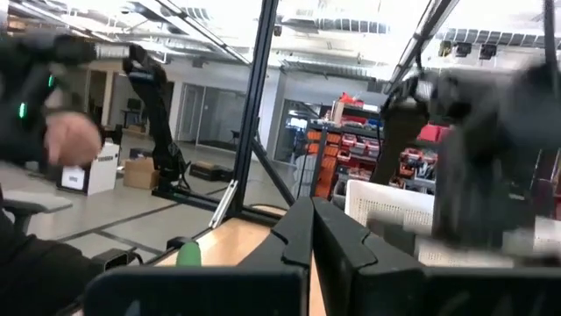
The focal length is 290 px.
**How far is the spot at (415, 179) from me, looking through this camera? Reply in plain English.**
The spot at (415, 179) sits 214 cm from the camera.

**How far is the spot at (212, 62) from me, looking through this camera? Reply in plain English.**
The spot at (212, 62) sits 468 cm from the camera.

**How far is the spot at (95, 197) from me, looking through this camera? Reply in plain English.**
The spot at (95, 197) sits 304 cm from the camera.

